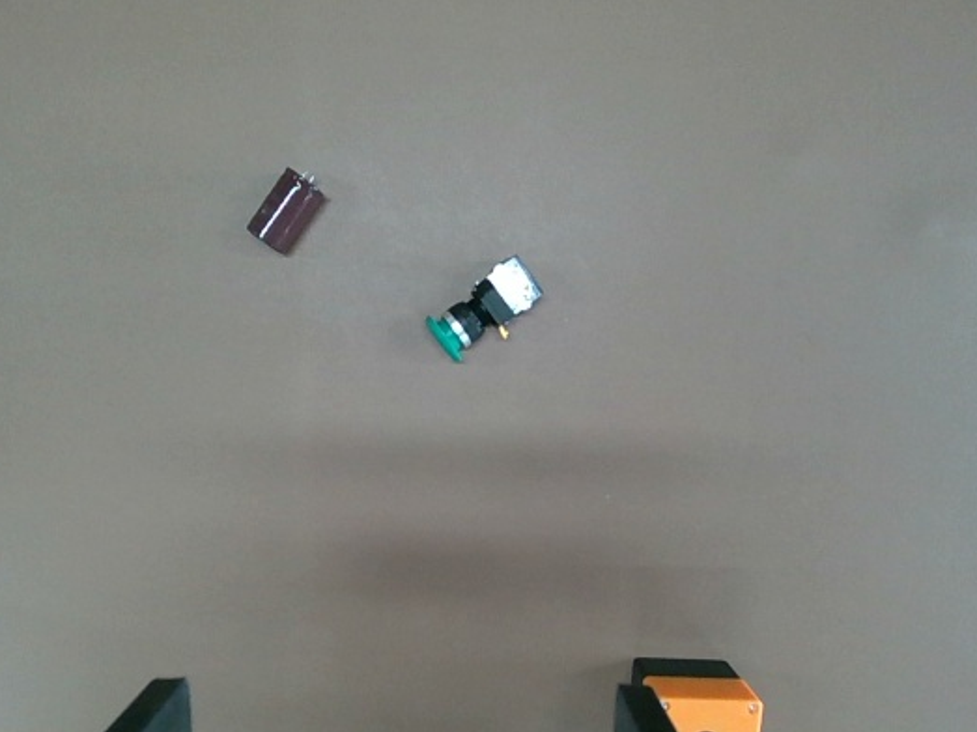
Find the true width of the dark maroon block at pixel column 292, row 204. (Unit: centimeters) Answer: Just about 3.1 cm.
